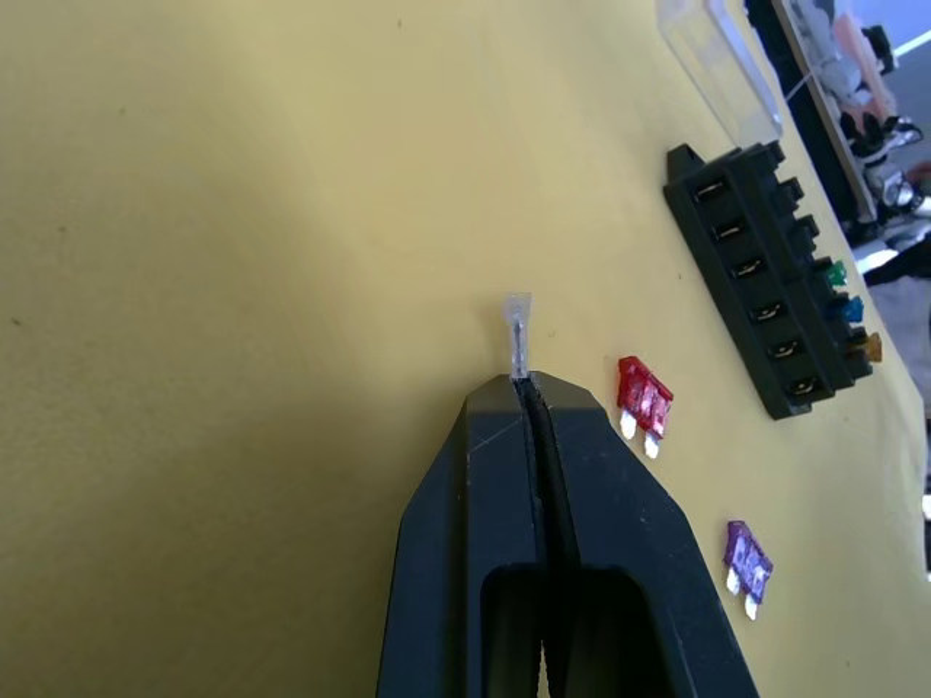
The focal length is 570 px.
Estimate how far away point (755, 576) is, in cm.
15.6
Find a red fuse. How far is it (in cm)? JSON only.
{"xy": [645, 399], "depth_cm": 13.9}
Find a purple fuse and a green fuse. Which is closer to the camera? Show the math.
Purple fuse: pixel (748, 563), depth ≈ 15.4 cm
Green fuse: pixel (832, 275), depth ≈ 20.8 cm
Depths: 15.4 < 20.8
Answer: purple fuse
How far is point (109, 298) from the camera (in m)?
0.068
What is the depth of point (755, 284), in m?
0.202
